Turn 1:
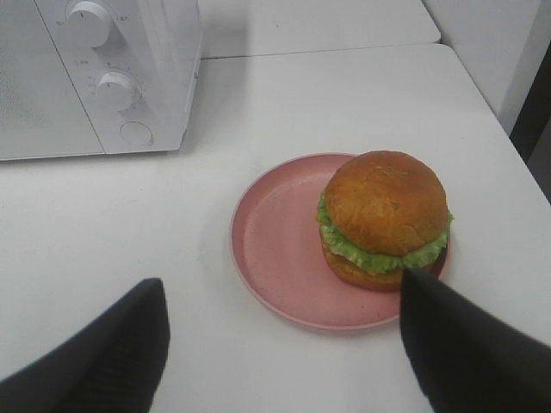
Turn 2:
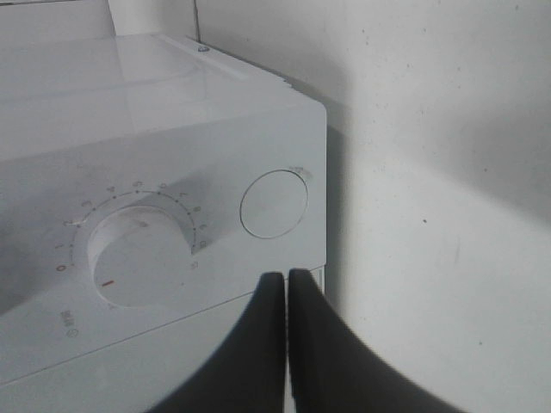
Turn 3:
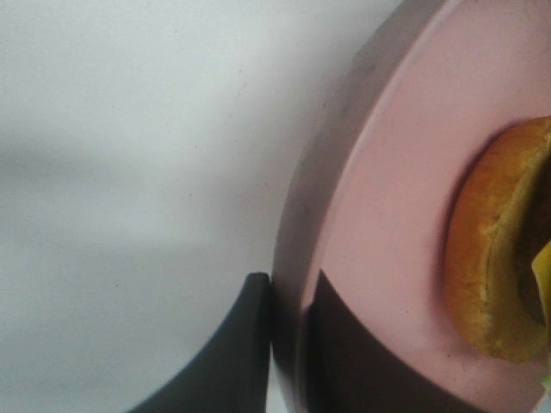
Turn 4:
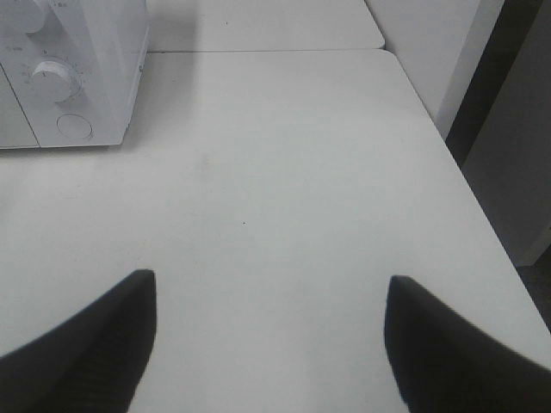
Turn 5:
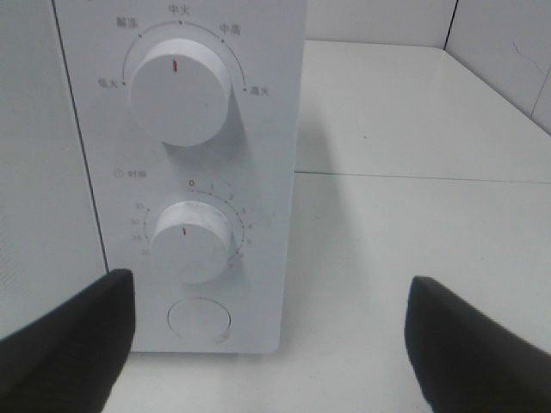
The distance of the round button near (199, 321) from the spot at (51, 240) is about 9 cm.
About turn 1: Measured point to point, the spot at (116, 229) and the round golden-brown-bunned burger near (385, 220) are 27 cm apart.
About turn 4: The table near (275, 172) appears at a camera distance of 49 cm.
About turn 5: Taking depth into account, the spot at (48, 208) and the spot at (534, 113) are 65 cm apart.
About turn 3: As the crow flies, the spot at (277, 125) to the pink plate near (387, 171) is 6 cm.
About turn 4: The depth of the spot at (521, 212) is 117 cm.
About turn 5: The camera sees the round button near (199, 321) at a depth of 24 cm.
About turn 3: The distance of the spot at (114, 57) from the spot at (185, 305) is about 11 cm.
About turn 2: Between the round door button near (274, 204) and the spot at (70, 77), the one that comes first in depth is the round door button near (274, 204).
